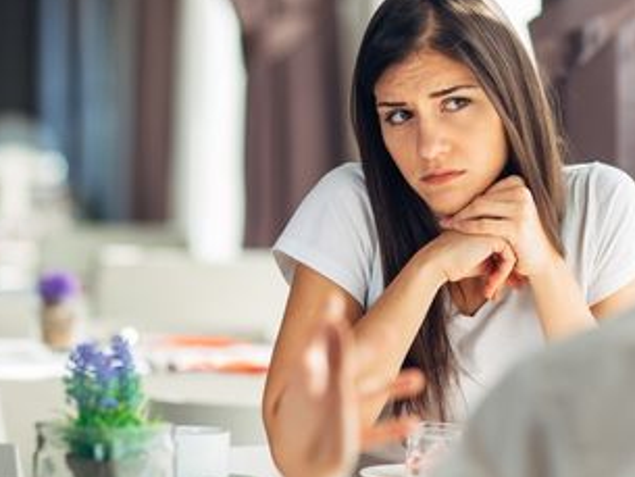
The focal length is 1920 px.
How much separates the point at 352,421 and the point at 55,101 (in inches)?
458

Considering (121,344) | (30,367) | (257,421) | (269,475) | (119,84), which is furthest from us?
(119,84)

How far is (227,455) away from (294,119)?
14.9 ft

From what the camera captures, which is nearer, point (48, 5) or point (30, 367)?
point (30, 367)

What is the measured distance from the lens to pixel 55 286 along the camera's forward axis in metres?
4.15

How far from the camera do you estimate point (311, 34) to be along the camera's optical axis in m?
6.85

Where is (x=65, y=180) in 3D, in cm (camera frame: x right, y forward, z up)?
(-157, 1210, 36)

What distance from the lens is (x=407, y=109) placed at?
8.79 ft

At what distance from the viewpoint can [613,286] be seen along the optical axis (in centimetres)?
273

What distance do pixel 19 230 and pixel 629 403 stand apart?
6727mm

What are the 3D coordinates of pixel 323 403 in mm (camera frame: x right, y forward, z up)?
(4, 1373, -117)

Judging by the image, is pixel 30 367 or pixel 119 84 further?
pixel 119 84

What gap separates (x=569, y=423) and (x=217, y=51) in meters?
7.59

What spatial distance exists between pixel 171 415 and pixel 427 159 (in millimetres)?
614

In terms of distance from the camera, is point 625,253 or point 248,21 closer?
point 625,253

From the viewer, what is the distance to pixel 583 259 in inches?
107

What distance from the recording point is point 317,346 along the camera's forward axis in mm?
1406

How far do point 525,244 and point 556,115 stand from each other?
349 mm

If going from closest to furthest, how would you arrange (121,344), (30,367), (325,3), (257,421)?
(121,344) < (257,421) < (30,367) < (325,3)

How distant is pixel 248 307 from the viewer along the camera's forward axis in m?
5.21

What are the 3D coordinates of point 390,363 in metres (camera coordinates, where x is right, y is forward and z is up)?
(0.10, 2.59, -0.17)

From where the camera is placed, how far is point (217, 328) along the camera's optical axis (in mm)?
4482

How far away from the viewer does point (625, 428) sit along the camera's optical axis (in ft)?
3.89
